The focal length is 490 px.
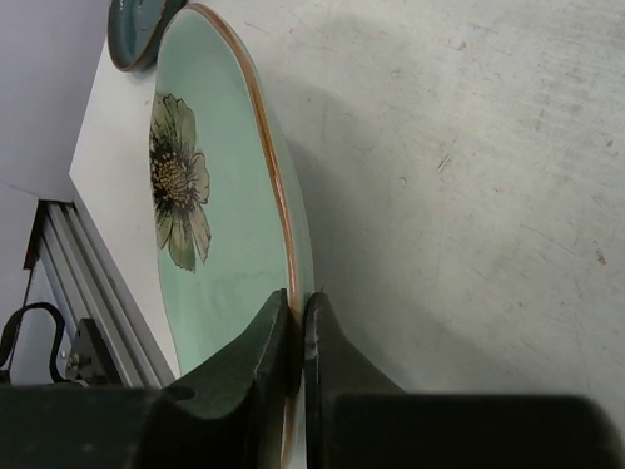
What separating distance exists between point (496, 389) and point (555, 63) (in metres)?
0.109

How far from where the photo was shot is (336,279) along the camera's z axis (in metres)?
0.223

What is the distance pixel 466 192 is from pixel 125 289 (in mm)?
327

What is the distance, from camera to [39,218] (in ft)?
2.035

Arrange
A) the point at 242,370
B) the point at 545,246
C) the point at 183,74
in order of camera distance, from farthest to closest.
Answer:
the point at 183,74
the point at 545,246
the point at 242,370

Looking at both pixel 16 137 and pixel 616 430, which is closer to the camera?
pixel 616 430

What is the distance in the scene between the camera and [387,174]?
0.681ft

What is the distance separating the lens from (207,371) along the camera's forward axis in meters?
0.086

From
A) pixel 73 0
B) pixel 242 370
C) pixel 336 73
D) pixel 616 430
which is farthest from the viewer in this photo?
pixel 73 0

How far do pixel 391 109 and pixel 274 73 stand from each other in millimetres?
94

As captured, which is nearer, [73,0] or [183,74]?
[183,74]

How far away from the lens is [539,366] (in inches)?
5.96

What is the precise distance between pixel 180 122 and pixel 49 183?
445 millimetres

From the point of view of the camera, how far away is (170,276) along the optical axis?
0.864 feet

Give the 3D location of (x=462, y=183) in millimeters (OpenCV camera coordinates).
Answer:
(55, -19, 180)

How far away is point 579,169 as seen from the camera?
15.0cm

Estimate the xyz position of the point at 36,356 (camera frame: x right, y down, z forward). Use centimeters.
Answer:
(-31.1, 13.8, 55.0)

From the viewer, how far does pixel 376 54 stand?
0.723 feet

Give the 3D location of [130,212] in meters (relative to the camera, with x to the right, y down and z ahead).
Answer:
(-0.151, -0.018, 0.411)

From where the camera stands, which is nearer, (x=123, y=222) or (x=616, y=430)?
(x=616, y=430)

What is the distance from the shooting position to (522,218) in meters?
0.161

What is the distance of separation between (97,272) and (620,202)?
0.466 meters

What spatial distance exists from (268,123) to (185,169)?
0.367ft
